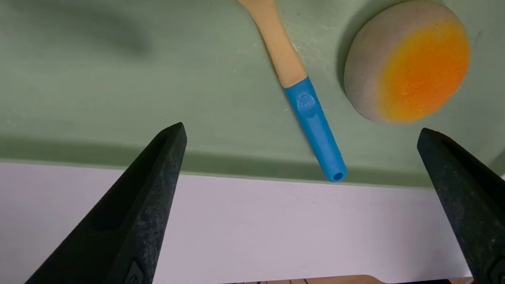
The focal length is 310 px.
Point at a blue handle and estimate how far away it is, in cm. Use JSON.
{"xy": [299, 92], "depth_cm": 16.2}
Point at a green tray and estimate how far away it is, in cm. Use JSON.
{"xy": [116, 52], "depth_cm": 14.1}
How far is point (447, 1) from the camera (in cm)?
16.9
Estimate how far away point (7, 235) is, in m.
0.189
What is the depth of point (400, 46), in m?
0.148
